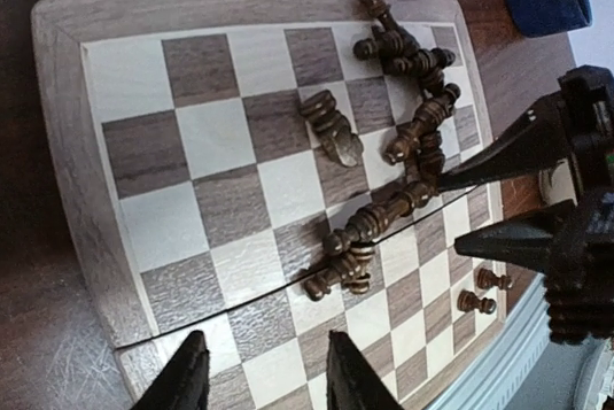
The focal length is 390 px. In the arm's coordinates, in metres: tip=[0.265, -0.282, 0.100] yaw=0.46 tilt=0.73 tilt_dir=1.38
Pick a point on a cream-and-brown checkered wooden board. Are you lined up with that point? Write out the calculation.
Cream-and-brown checkered wooden board: pixel (223, 195)
Spot straight below the gripper: (193, 295)
Error right in the image ≈ 0.013 m
Error up in the image ≈ 0.042 m
Image right, in the arm's axes = (cos(yaw), sin(yaw)) = (cos(0.46), sin(0.46)) = (0.896, 0.444)
Image up, in the arm's axes = (-sin(yaw), cos(yaw)) = (-0.444, 0.896)
Move = error right × image right + error up × image up = 0.013 × (0.896, 0.444) + 0.042 × (-0.444, 0.896) = (-0.007, 0.043) m
Target = tip + move = (0.265, -0.282) + (-0.007, 0.043) = (0.258, -0.239) m
Length of the move = √((-0.007)² + 0.043²) = 0.044 m
Lined up (within 0.02 m)? 0.044 ≥ 0.02, so no
